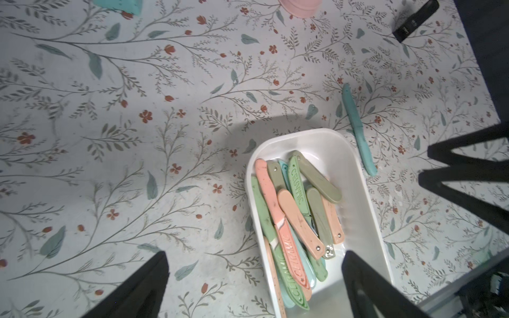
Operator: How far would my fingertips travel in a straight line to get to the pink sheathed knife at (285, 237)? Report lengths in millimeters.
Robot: Approximately 157 mm.
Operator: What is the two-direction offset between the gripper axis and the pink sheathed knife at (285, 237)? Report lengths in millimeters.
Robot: Right 42 mm; down 108 mm.
